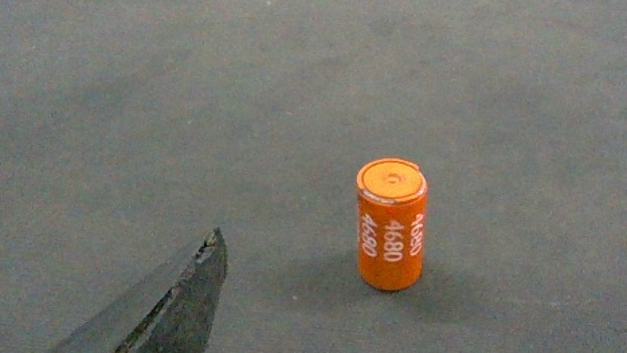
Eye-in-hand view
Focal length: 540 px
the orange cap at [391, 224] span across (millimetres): 43
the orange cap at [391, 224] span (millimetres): 92
